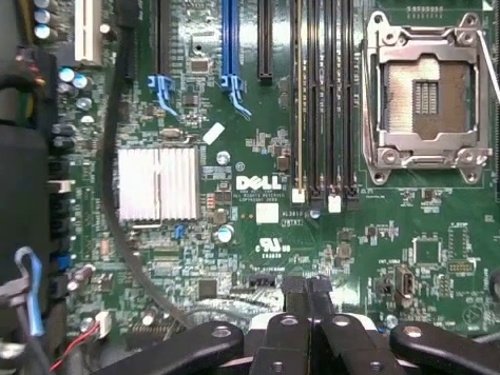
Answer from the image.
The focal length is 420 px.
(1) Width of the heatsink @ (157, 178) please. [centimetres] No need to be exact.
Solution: 5
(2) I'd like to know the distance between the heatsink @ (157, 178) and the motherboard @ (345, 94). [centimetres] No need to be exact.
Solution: 12
